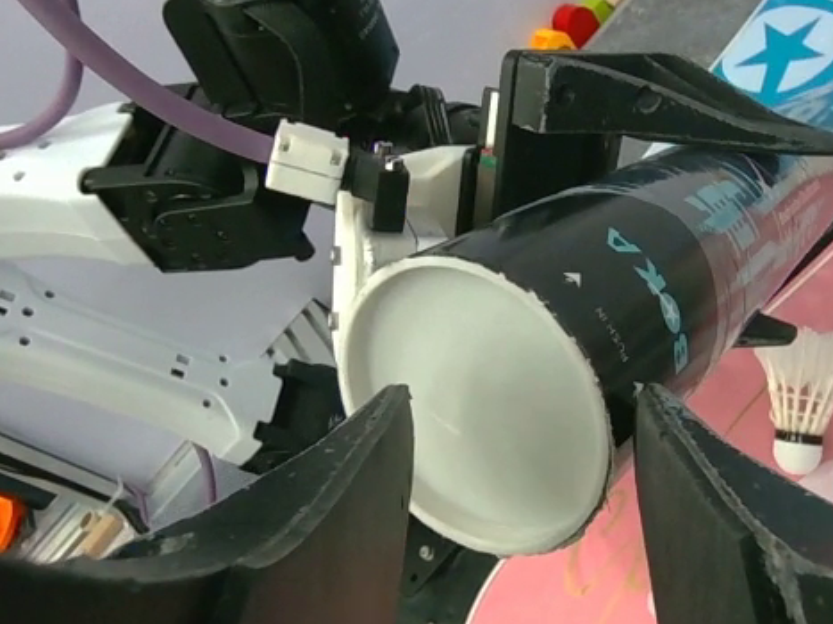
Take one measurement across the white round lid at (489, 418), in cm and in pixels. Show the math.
True span ≈ 6.6 cm
Endpoints: (389, 265), (568, 540)
Span in pixels = √((568 − 389)² + (540 − 265)²) = 328 px
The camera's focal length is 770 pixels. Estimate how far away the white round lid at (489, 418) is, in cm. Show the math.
Depth = focal length × true span / span in pixels = 770 × 6.6 / 328 = 15.5 cm
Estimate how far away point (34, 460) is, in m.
0.754
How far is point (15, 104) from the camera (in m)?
0.646
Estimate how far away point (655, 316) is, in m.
0.162
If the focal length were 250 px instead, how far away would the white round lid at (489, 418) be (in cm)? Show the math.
Depth = focal length × true span / span in pixels = 250 × 6.6 / 328 = 5.0 cm
